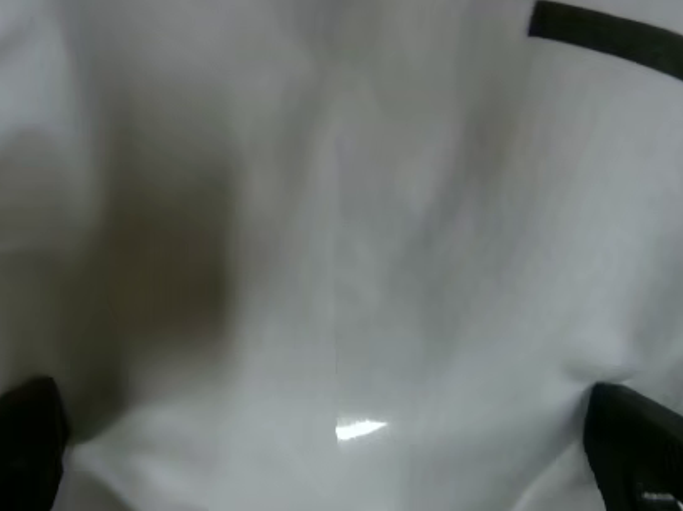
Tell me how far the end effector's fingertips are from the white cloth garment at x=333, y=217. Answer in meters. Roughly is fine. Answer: Estimated at 0.03 m.
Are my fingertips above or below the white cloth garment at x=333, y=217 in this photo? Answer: In the photo, the fingertips are below the white cloth garment at x=333, y=217.
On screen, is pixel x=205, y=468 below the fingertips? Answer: Yes.
